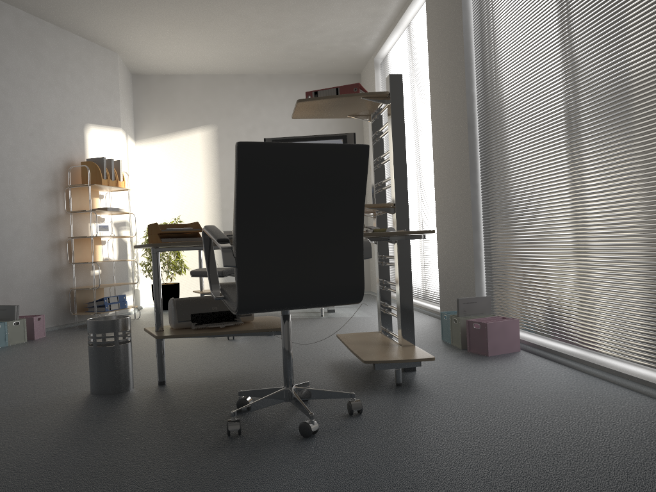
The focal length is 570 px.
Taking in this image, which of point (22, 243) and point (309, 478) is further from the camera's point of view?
point (22, 243)

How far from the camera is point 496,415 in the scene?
7.17 ft

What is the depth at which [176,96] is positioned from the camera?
7374 millimetres

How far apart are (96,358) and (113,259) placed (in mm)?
3501

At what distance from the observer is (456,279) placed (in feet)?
14.8

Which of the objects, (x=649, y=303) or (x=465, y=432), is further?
(x=649, y=303)

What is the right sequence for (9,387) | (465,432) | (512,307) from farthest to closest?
1. (512,307)
2. (9,387)
3. (465,432)

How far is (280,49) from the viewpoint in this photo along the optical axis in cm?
661

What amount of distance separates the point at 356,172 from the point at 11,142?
4266mm

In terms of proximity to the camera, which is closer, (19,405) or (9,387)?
(19,405)

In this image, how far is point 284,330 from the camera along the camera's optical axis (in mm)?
2263

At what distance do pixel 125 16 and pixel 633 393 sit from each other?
533cm

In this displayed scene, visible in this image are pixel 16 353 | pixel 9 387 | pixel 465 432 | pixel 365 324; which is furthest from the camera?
pixel 365 324

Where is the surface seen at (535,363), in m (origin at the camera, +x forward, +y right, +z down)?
(3.04, 1.11, 0.63)

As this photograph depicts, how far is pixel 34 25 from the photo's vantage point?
539 centimetres

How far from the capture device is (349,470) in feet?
5.65

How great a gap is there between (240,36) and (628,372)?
5147 millimetres

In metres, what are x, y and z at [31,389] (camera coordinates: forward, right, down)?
(3.00, -1.57, 0.76)

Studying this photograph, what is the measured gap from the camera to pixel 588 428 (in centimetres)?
199

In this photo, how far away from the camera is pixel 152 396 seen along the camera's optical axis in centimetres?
273

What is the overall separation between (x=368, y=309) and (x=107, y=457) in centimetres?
415

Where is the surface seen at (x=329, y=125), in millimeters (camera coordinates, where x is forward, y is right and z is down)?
(7651, 22, -1618)

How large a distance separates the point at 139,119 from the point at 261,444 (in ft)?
20.4
